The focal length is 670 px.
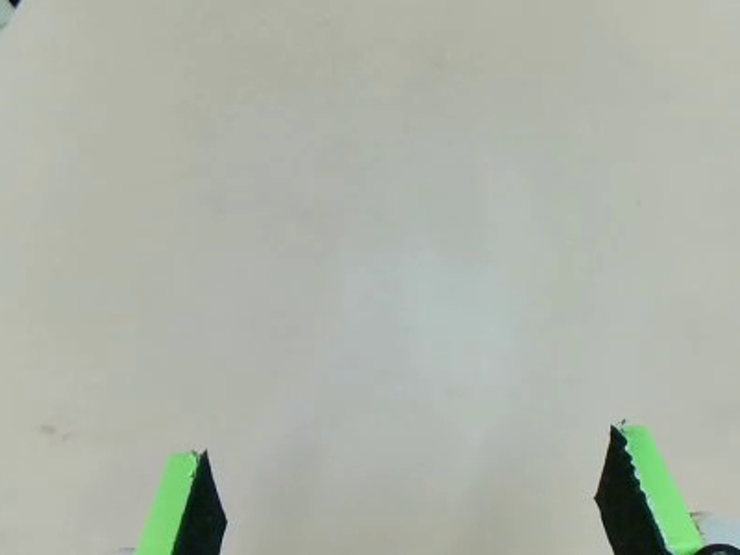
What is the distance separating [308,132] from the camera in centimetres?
39.3

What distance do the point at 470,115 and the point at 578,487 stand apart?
22.3cm

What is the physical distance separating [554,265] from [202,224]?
203 millimetres

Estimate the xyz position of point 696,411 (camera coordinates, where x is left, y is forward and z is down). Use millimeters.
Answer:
(-185, 345, 75)

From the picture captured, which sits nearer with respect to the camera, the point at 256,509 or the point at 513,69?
the point at 256,509

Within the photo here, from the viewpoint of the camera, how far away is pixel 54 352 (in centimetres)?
36.6

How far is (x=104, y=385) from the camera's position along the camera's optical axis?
36.1cm

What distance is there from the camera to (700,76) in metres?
0.396

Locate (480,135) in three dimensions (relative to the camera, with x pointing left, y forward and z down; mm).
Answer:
(-65, 389, -84)

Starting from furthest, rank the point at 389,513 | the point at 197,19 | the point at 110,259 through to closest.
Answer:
the point at 197,19 → the point at 110,259 → the point at 389,513

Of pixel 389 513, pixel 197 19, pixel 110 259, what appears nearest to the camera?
pixel 389 513

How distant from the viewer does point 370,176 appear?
1.263 feet

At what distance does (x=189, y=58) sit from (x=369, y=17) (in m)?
0.119

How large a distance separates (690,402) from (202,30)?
38.1 cm

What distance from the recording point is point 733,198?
0.375 metres

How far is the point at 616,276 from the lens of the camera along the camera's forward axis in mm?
365

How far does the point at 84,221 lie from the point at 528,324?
0.270 meters

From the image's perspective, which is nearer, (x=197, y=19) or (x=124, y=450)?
(x=124, y=450)

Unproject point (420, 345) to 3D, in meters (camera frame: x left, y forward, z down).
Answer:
(-0.027, 0.360, 0.036)

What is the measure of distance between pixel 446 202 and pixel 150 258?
17.5 cm

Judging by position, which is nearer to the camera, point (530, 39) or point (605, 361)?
point (605, 361)

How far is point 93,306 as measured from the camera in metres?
0.373

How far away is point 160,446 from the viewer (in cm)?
35.1
